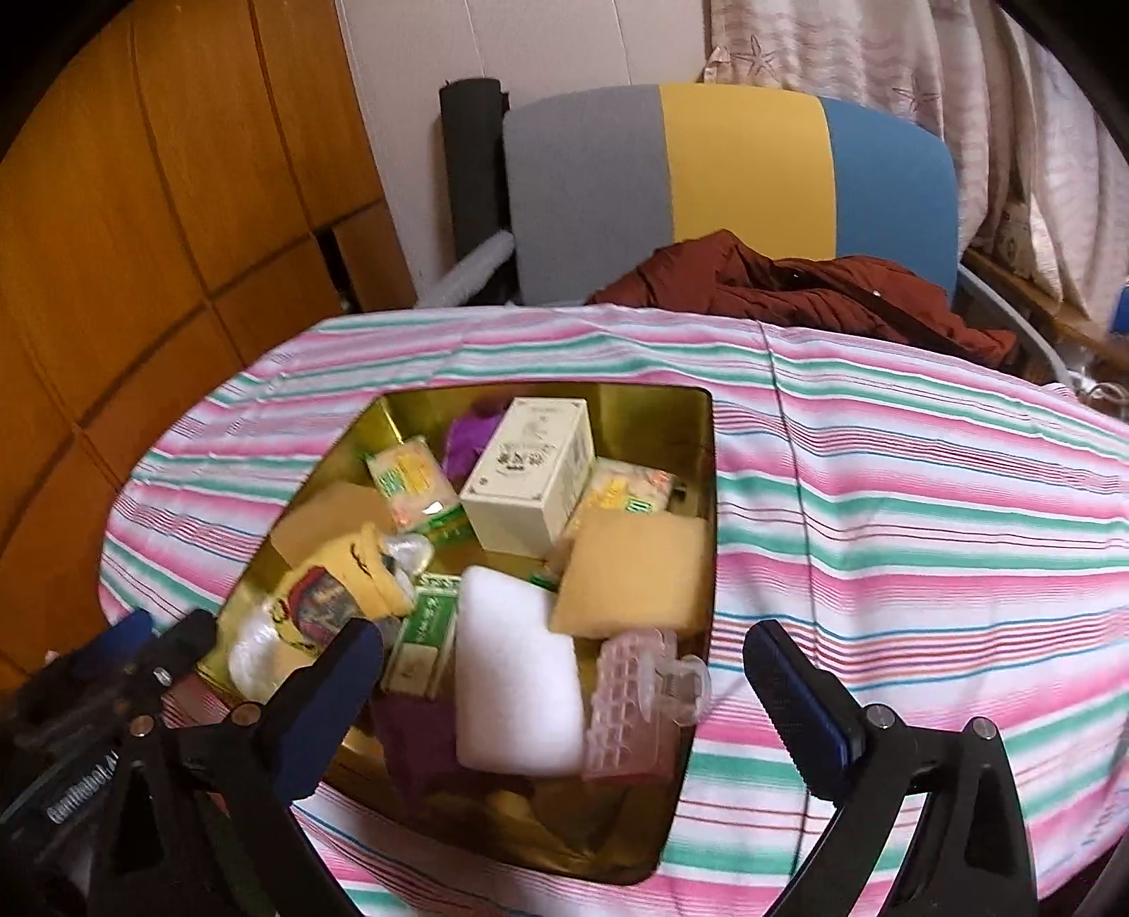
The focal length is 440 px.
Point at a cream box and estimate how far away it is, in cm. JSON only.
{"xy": [528, 473], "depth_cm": 24.0}
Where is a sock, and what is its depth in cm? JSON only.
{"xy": [339, 578], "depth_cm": 17.5}
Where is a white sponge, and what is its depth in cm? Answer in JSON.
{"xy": [520, 678], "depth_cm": 17.0}
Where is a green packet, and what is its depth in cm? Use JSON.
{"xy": [422, 633], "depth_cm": 19.6}
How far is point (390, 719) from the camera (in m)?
0.159
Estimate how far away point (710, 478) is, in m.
0.221
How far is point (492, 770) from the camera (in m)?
0.141
